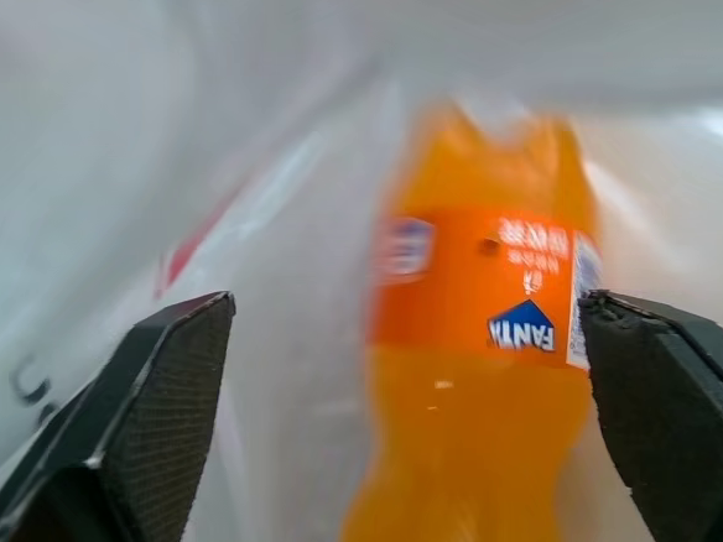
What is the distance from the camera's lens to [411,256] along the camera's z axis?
4.82 inches

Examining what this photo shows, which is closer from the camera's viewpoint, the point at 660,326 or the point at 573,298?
the point at 660,326

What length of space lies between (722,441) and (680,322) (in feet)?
0.064

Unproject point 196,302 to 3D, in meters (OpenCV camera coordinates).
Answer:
(-0.032, 0.006, 0.095)

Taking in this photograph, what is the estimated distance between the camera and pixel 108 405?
6.2 centimetres

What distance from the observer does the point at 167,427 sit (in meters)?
0.070

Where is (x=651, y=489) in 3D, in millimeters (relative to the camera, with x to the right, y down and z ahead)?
(45, 34, 75)

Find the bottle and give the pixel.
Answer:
(482,380)

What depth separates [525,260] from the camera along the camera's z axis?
0.364ft

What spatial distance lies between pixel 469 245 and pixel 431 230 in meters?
0.011

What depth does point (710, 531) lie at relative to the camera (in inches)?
2.50

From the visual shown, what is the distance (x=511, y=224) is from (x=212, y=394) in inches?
2.94

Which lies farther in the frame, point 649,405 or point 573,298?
point 573,298

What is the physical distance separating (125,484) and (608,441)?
0.261ft

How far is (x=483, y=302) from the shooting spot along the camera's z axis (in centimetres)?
11.1

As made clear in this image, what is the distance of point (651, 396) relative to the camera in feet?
0.246

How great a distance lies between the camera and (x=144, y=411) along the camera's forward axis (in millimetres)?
64
